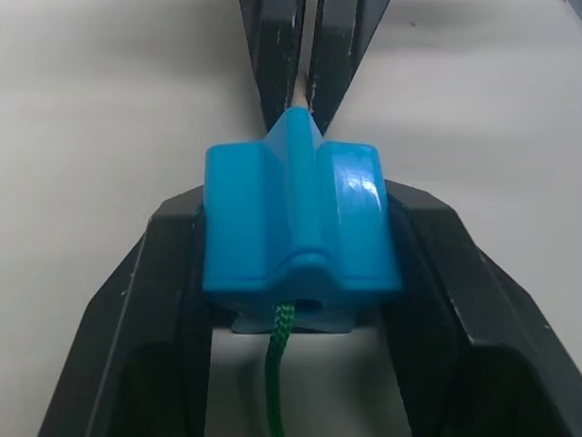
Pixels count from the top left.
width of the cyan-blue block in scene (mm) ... 29
